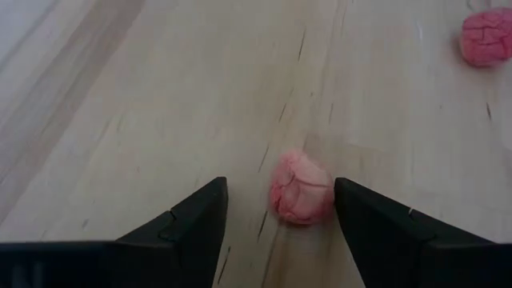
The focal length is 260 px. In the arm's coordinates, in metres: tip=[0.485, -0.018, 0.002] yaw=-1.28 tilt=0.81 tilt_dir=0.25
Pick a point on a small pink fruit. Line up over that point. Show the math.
Small pink fruit: pixel (300, 190)
Going straight down, the gripper lands at: (281, 191)
Offset right in the image ≈ 0.005 m
Offset up in the image ≈ -0.003 m
Image right, in the arm's axes = (cos(yaw), sin(yaw)) = (cos(-1.28), sin(-1.28)) = (0.287, -0.958)
Image up, in the arm's axes = (-sin(yaw), cos(yaw)) = (0.958, 0.287)
Move = offset right × image right + offset up × image up = 0.005 × (0.287, -0.958) + (-0.003) × (0.958, 0.287) = (-0.001, -0.006) m
New position = tip + move = (0.485, -0.018) + (-0.001, -0.006) = (0.484, -0.024) m
Length of the move = √((-0.001)² + (-0.006)²) = 0.006 m
Lined up already (within 0.02 m)? 0.006 < 0.02, so yes
